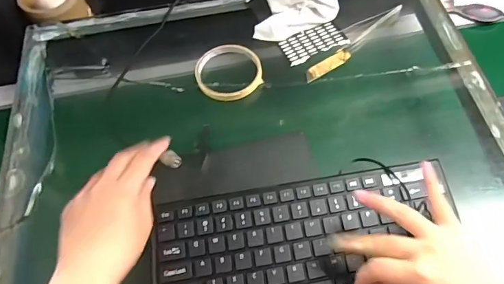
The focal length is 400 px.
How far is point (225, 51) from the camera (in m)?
0.516
